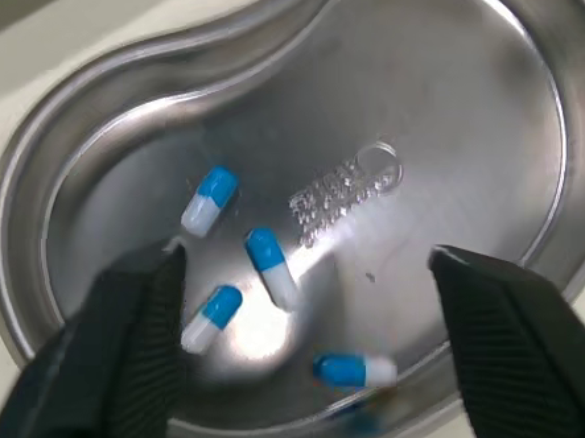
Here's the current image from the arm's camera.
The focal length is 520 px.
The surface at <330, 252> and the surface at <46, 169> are 3 inches apart.
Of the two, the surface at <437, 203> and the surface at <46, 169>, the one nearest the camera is the surface at <46, 169>.
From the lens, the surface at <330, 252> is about 6 inches away.
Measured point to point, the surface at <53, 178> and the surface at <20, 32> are 2 inches apart.
